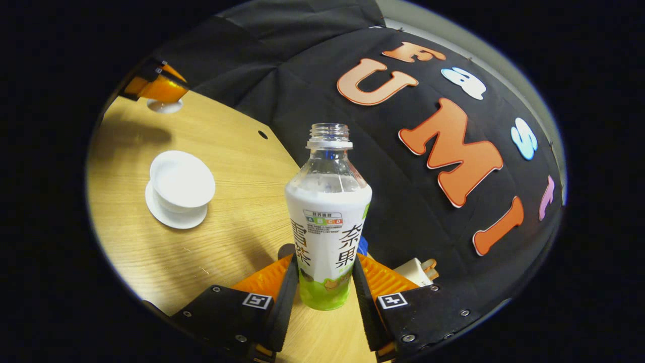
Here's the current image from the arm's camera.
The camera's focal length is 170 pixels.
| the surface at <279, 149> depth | 623 mm |
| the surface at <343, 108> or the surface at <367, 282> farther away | the surface at <343, 108> |
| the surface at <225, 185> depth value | 262 mm |
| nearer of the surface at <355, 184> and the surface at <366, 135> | the surface at <355, 184> |
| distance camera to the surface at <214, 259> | 149 mm |
